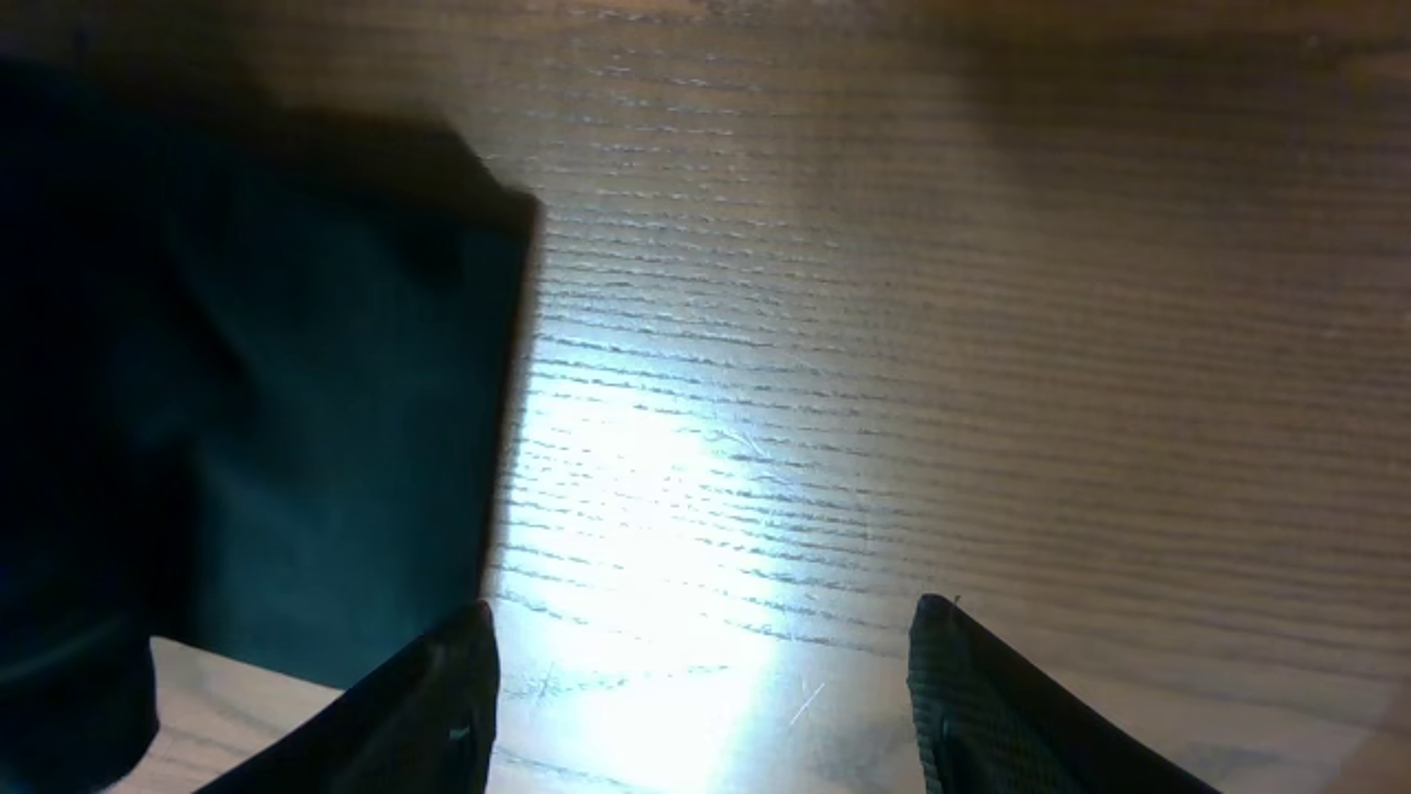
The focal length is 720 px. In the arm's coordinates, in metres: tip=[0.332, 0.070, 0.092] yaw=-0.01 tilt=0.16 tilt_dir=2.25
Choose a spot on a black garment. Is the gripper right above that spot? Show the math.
Black garment: at (256, 316)
Spot straight below the gripper: (741, 409)
Gap right in the image ≈ -0.133 m
Gap up in the image ≈ 0.024 m
Image right, in the arm's axes = (cos(yaw), sin(yaw)) = (cos(-0.01), sin(-0.01)) = (1.000, -0.010)
Image up, in the arm's axes = (-sin(yaw), cos(yaw)) = (0.010, 1.000)
Move = gap right × image right + gap up × image up = -0.133 × (1.000, -0.010) + 0.024 × (0.010, 1.000) = (-0.133, 0.025) m
Target = tip + move = (0.332, 0.070) + (-0.133, 0.025) = (0.199, 0.095) m
Length of the move = √((-0.133)² + 0.025²) = 0.135 m
Lined up (within 0.02 m)? 0.135 ≥ 0.02, so no
